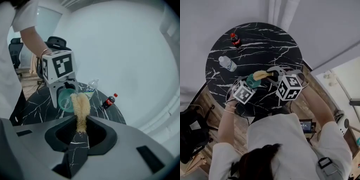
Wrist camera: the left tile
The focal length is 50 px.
the point at (79, 54) depth from viewpoint: 98 cm
larger camera distance the point at (114, 59) or the point at (46, 93): the point at (114, 59)
d(the point at (78, 85), the point at (112, 111)): 43 cm
farthest of the point at (89, 64) and the point at (112, 57): the point at (89, 64)
depth margin the point at (112, 111) over the point at (78, 85): 26 cm
